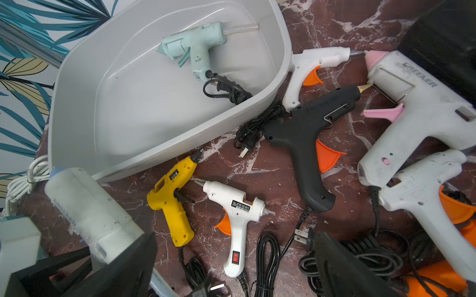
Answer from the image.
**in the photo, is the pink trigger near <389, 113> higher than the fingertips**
Yes.

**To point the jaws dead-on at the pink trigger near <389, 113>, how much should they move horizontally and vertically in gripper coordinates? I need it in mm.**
Move the gripper 211 millimetres to the right and 23 millimetres up.

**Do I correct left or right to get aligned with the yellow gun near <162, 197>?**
Left, I think.

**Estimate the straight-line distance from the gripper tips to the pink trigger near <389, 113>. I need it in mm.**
The gap is 266 millimetres.

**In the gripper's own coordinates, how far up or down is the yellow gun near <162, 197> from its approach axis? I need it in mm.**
The TCP, moving up or down in the gripper's frame to center on the yellow gun near <162, 197>, needs to go 119 millimetres down.

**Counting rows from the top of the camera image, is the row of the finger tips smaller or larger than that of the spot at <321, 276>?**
The row number is smaller for the finger tips.

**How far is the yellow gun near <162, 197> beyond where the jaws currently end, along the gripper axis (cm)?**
16.3 centimetres more.

